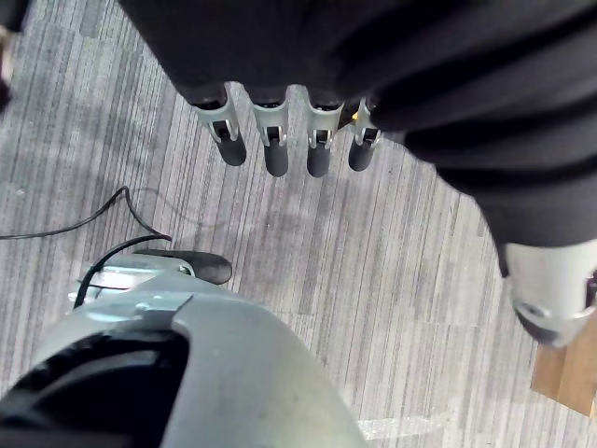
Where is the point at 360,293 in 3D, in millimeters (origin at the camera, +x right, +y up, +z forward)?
(138, -131, 721)

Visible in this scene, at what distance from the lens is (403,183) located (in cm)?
75.2

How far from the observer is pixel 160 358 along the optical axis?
9.5 centimetres

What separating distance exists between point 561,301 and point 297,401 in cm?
9.0

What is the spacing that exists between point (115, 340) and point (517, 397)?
127.5 centimetres

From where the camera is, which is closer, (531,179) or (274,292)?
(531,179)

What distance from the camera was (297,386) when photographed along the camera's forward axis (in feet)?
0.343

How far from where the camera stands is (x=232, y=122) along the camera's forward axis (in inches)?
5.81

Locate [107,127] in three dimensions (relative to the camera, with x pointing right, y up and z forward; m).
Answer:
(-0.372, 0.214, 0.550)

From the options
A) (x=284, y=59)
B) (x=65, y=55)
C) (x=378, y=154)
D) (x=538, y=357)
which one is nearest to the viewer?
(x=284, y=59)

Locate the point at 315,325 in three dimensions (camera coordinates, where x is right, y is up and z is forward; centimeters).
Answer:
(2.5, -19.9, 68.5)

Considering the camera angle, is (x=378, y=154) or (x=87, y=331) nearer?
(x=87, y=331)

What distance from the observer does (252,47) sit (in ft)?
0.215

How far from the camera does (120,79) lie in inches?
21.84

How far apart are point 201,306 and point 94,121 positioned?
60.2 cm

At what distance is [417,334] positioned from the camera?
78.3cm

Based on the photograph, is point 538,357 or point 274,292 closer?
point 274,292

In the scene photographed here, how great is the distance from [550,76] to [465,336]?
3.169ft

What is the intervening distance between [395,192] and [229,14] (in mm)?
733

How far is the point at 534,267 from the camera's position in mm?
86

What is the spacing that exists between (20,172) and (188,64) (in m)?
0.640

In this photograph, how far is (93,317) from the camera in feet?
0.407

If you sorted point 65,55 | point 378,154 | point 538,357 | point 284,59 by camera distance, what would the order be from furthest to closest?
point 538,357
point 378,154
point 65,55
point 284,59
